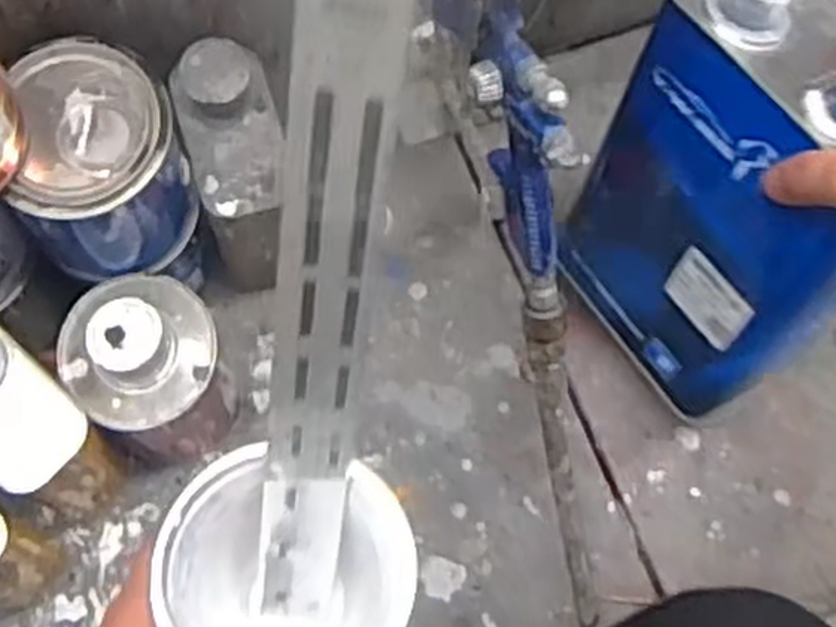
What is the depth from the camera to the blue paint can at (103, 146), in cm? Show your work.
Edge pixels: (91, 39), (91, 286)
Actual span across the line of sight ~ 15.4 cm
Apparent span = 286 - 39 = 247 px
Focal length ~ 1060 px
Depth = focal length * actual span / apparent span = 1060 * 15.4 / 247 = 66.1 cm
